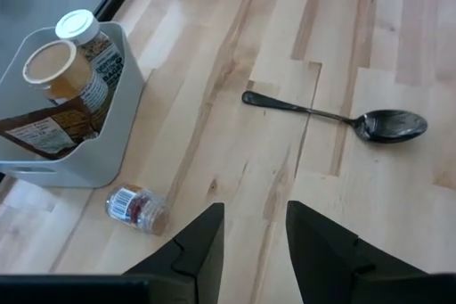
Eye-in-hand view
Write the position of the barcode label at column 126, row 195 relative to the camera as x, y, z, in m, using the axes x right, y down, z forward. (-0.104, 0.032, 0.287)
